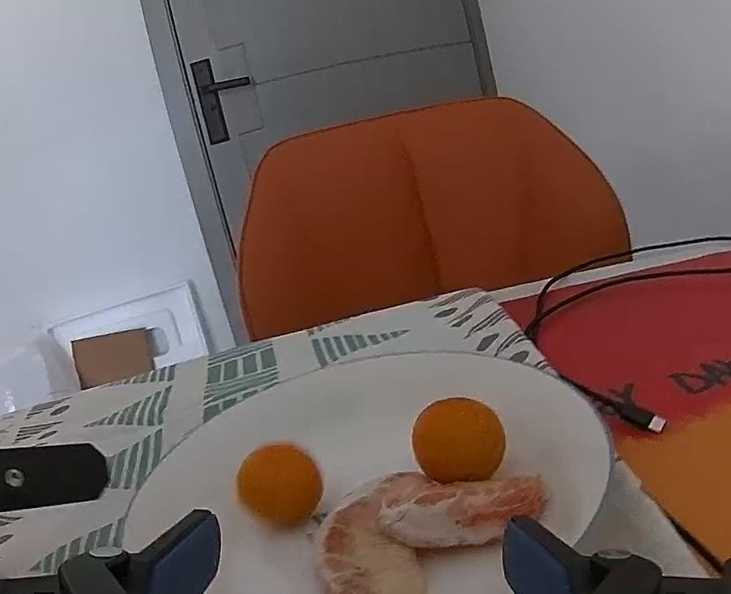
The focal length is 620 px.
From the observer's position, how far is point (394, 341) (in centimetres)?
45.0

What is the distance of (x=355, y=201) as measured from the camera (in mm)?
750

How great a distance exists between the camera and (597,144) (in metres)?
1.193

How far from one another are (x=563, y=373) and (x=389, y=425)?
0.413ft

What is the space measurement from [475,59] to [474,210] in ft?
3.442

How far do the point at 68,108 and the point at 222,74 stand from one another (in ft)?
1.432

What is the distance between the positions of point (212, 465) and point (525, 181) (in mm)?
583

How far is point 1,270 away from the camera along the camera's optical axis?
1585mm

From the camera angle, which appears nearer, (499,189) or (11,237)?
(499,189)

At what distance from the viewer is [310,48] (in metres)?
1.566

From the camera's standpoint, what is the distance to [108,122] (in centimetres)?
153.6

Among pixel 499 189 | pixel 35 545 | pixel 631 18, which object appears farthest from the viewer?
pixel 631 18

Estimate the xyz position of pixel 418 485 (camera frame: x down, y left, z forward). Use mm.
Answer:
(80, -23, 256)

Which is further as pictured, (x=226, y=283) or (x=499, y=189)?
(x=226, y=283)

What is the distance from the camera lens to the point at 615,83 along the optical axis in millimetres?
1047

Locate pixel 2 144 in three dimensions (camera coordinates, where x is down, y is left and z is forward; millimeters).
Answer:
(-462, 1016, 1494)

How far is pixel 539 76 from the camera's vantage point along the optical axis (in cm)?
136.9

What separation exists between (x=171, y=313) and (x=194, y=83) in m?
0.637

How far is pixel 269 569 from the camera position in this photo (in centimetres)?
23.8

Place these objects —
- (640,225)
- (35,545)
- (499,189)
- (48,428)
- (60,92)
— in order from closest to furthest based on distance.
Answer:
(35,545), (48,428), (499,189), (640,225), (60,92)

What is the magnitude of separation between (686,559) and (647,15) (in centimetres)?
96.2

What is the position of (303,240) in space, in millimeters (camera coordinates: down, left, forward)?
(-66, 72, 715)

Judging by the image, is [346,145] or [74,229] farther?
[74,229]
